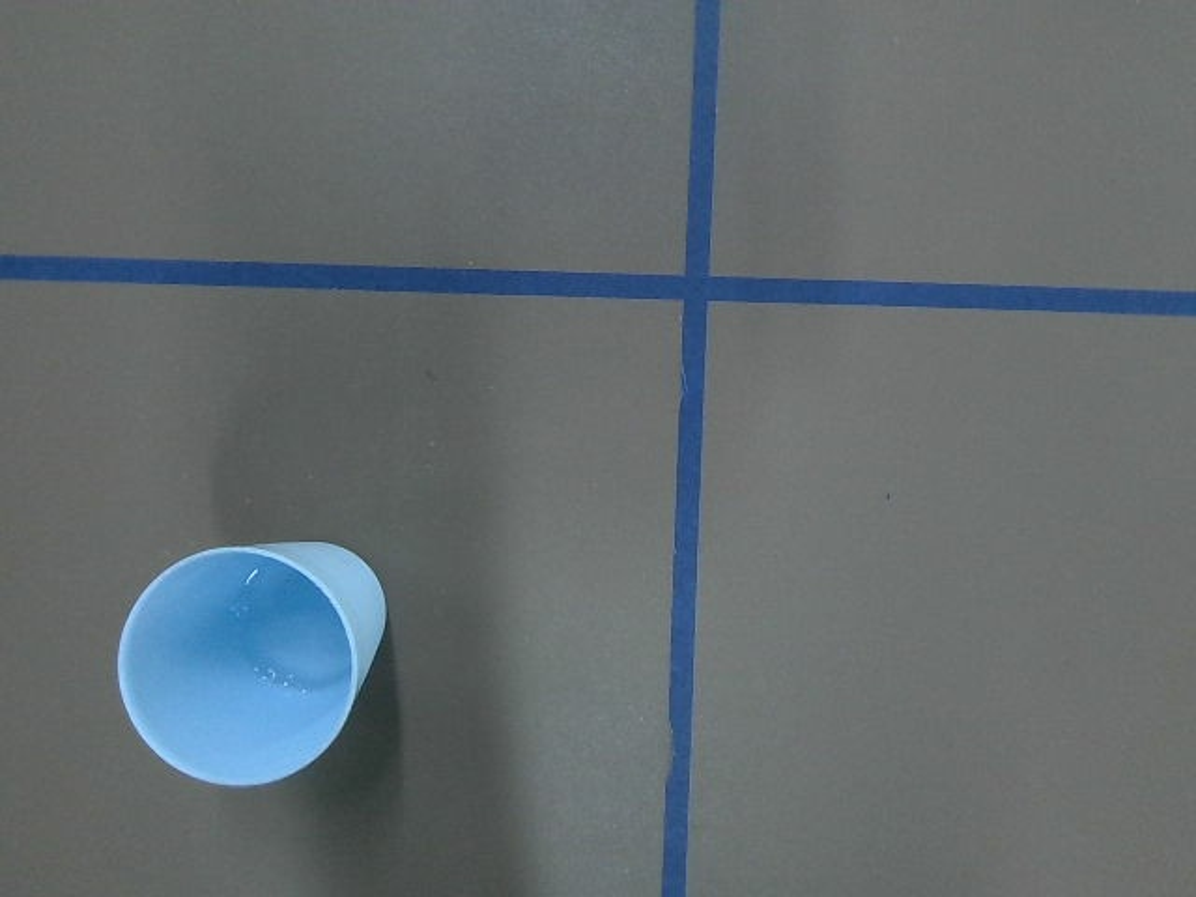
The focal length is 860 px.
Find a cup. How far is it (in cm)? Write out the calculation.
Pixel: (247, 643)
Opposite edges: (251, 546), (251, 783)
Apparent size = 783 - 546 = 237 px
Real size ≈ 8.5 cm
Depth = focal length · real size / apparent size = 860 · 8.5 / 237 = 30.8 cm
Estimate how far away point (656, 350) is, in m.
0.35
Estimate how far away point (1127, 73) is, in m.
0.35
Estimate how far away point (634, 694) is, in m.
0.36
